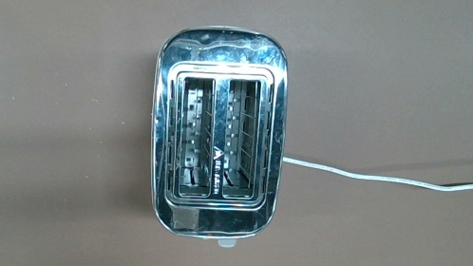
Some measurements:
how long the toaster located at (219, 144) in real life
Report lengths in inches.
Approximately 9.6 inches.
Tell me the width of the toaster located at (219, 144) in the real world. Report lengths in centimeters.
Approximately 15.4 centimeters.
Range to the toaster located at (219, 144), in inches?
16.8 inches, roughly.
